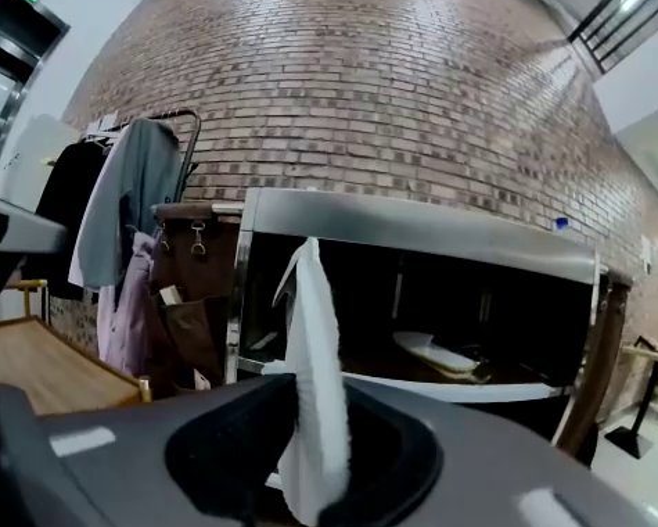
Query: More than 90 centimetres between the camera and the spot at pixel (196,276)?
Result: no
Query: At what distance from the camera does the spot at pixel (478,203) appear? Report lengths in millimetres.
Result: about 795 millimetres
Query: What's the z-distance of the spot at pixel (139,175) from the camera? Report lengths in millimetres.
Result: about 475 millimetres
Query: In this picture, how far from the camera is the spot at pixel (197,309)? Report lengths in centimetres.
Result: about 31.8 centimetres
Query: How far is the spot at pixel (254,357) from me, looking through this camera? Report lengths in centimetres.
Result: about 35.4 centimetres
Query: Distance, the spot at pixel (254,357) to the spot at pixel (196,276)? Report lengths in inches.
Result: about 7.8 inches
